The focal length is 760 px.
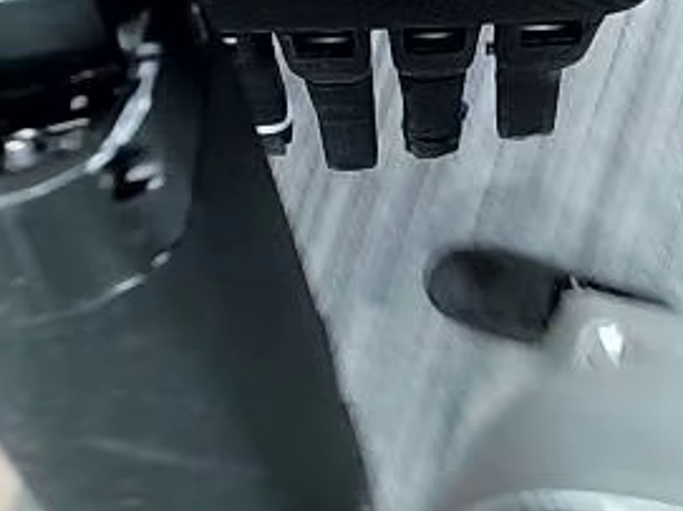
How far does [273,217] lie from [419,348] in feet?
1.867

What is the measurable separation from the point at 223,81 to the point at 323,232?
0.603m

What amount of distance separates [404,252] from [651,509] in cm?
48.2

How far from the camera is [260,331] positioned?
7.2cm

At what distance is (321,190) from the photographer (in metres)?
0.671

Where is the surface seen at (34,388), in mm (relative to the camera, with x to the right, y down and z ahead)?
(-26, 11, 66)

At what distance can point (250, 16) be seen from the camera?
7.4 cm

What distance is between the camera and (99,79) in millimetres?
62

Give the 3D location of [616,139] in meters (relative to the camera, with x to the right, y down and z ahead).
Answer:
(0.216, -0.092, 0.590)

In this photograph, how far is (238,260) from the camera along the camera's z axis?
6.8 cm

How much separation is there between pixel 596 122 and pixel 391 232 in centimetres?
18.8

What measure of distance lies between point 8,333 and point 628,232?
22.74 inches

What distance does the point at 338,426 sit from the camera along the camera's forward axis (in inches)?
3.42

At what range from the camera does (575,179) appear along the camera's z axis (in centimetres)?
59.8

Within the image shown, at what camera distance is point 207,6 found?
2.78 inches

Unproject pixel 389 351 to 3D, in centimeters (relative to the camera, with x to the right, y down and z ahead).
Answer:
(4.0, 7.9, 64.1)

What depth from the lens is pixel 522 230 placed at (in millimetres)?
610
